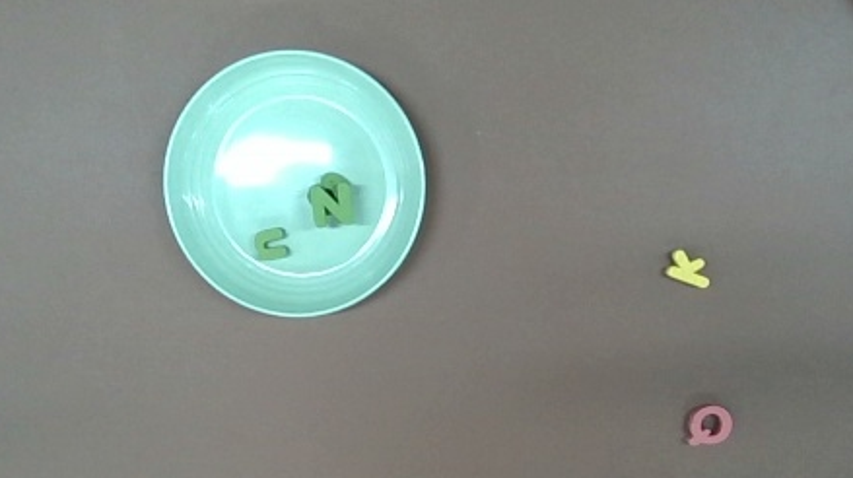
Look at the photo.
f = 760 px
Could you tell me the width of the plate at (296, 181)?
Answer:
Close to 198 millimetres.
